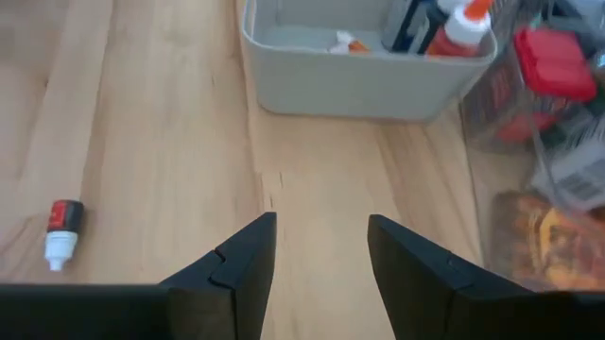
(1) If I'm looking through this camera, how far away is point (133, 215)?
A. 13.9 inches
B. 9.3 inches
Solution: B
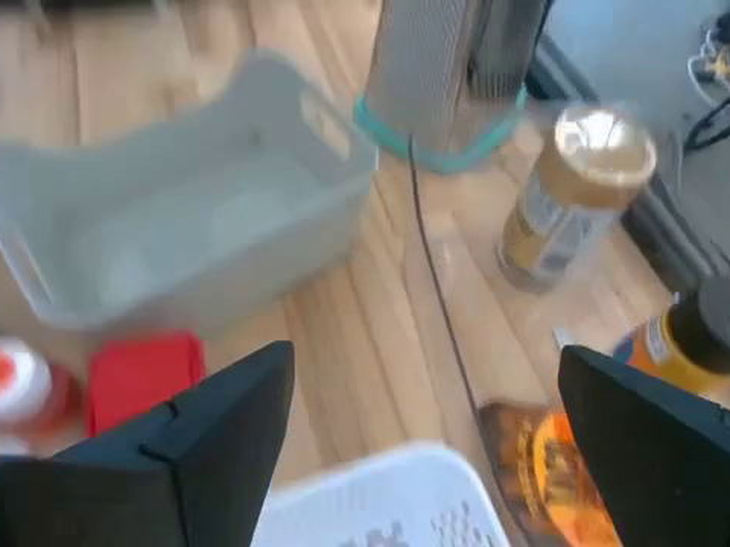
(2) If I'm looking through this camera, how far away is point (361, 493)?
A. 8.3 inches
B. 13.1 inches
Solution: A
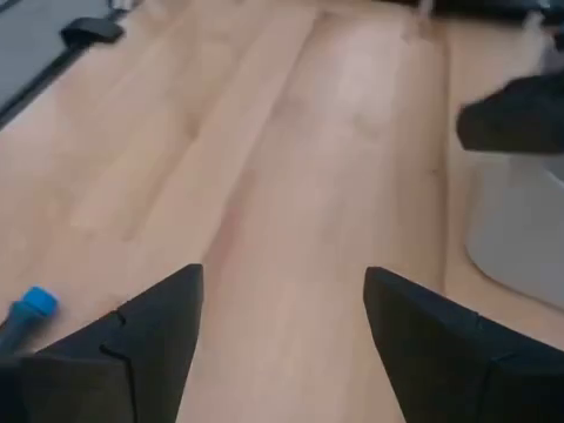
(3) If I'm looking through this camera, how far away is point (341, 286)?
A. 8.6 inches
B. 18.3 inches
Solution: A
